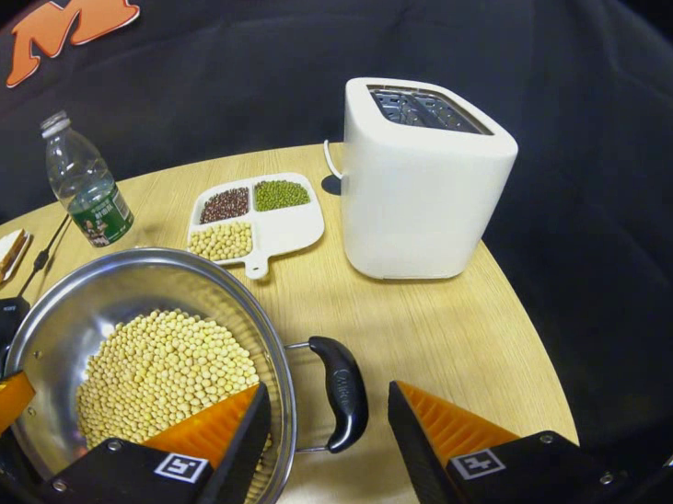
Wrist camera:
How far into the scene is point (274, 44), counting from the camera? 15.2 inches.
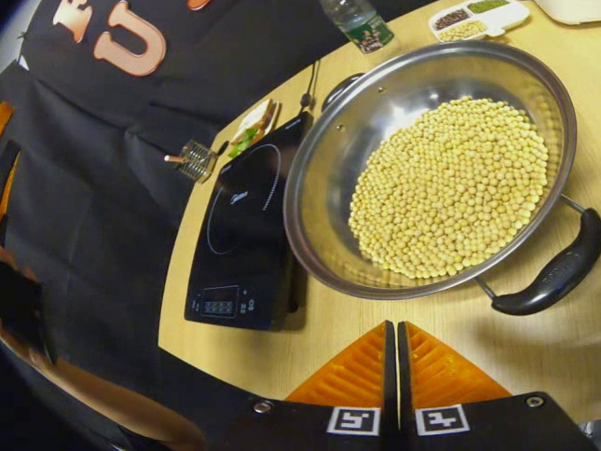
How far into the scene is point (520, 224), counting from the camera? 6.1 inches.
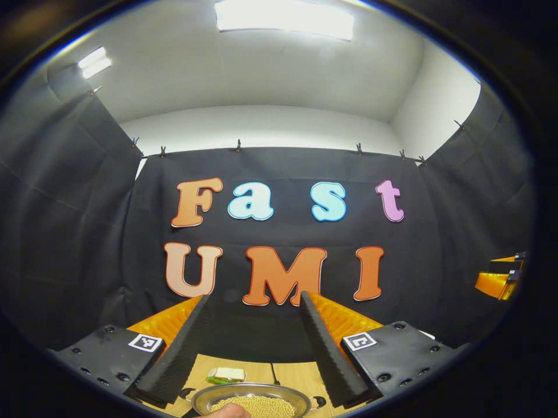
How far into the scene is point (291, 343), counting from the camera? 24.7 inches.
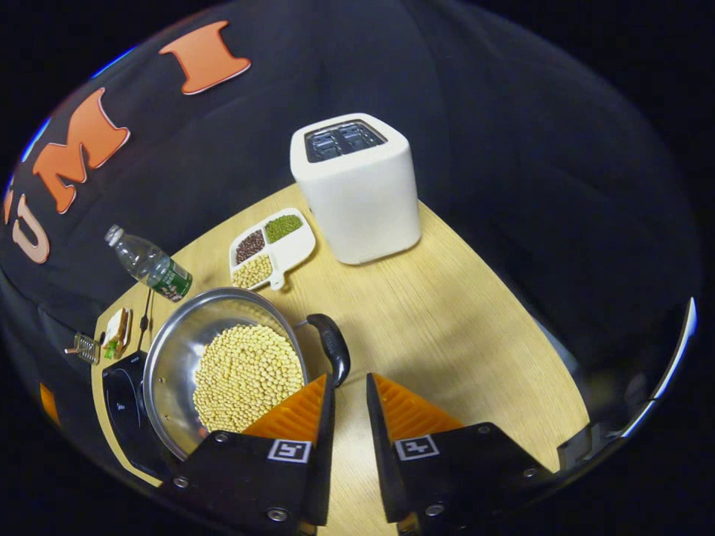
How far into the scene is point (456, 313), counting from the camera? 9.4 inches.
